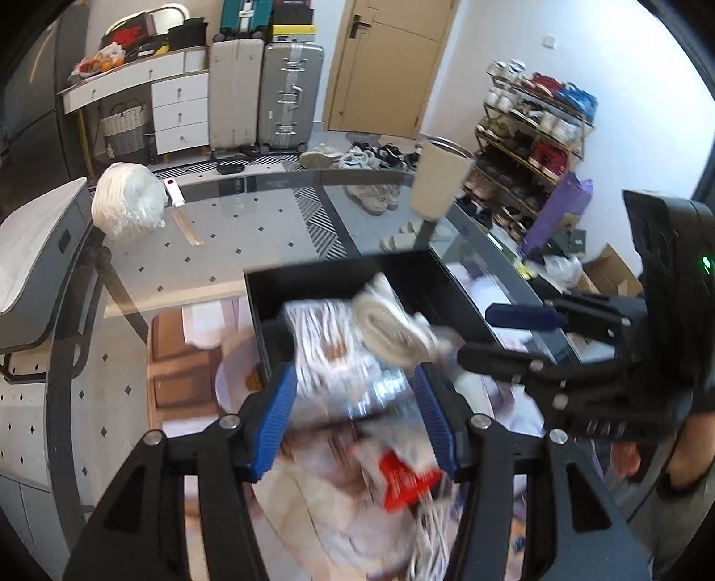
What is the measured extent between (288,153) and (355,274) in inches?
62.65

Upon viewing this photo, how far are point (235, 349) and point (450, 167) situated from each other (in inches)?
14.18

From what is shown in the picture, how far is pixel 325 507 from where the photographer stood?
160mm

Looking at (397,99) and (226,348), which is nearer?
(226,348)

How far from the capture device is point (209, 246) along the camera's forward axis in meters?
0.309

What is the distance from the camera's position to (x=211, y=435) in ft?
0.214

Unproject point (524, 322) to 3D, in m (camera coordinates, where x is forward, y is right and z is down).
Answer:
(0.169, 0.121, 0.018)

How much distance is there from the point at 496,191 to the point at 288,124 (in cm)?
136.6

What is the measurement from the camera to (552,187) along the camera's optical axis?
120.2cm

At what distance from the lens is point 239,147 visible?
139.1 cm

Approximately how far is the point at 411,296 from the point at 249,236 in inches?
8.61

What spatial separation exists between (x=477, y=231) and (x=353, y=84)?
1965 millimetres

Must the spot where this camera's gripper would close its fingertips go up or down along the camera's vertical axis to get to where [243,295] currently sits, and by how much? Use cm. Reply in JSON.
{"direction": "up", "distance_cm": 3.7}

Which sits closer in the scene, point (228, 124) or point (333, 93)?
point (228, 124)

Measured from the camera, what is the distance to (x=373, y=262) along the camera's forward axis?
24.0 cm

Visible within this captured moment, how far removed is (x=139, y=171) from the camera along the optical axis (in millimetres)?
263

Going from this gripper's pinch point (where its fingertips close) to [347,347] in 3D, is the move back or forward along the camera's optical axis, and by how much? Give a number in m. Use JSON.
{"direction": "forward", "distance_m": 0.042}

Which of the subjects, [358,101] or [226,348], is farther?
[358,101]

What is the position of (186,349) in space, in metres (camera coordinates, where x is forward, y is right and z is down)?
(0.216, -0.156, 0.049)

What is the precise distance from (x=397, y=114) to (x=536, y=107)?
1315 millimetres

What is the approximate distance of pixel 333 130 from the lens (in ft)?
6.441

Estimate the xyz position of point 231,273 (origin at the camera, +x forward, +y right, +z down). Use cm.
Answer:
(28.9, -14.0, -2.7)

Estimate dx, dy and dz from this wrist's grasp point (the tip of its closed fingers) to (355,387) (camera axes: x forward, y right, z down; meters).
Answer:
(0.025, 0.000, 0.019)

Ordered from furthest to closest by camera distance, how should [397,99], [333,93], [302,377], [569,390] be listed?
[397,99]
[333,93]
[302,377]
[569,390]

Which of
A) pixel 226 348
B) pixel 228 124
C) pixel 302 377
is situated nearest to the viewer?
pixel 302 377

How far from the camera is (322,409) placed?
14.5 centimetres

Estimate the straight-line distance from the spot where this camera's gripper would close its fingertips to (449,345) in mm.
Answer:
106
